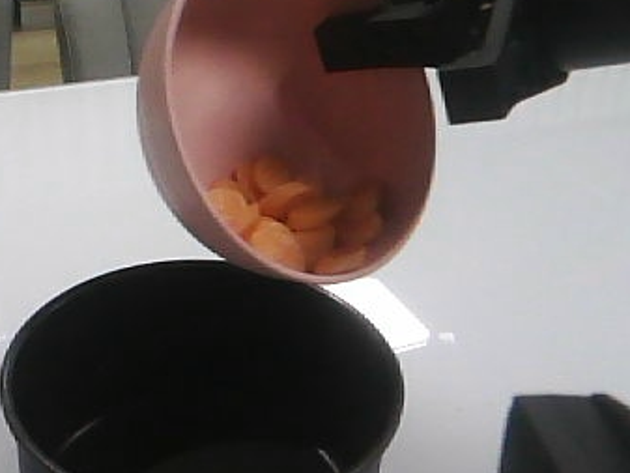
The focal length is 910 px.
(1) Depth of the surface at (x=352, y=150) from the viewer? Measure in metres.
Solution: approx. 0.388 metres
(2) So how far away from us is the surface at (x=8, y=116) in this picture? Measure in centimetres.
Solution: approx. 77.5 centimetres
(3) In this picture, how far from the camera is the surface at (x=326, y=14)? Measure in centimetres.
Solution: approx. 37.1 centimetres
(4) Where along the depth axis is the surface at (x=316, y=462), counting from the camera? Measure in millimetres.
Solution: approx. 452 millimetres
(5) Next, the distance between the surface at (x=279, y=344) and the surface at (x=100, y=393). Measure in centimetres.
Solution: approx. 9.3 centimetres
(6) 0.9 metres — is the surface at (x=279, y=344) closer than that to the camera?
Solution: yes
